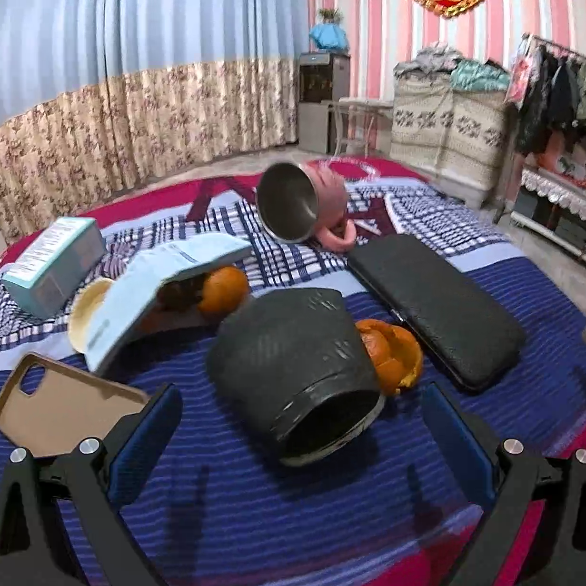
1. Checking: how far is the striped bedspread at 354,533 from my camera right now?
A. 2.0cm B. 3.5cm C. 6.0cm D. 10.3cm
D. 10.3cm
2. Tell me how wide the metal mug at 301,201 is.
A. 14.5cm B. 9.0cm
B. 9.0cm
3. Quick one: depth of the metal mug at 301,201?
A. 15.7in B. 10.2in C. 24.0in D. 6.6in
B. 10.2in
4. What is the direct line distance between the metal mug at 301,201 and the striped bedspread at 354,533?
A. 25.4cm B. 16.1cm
A. 25.4cm
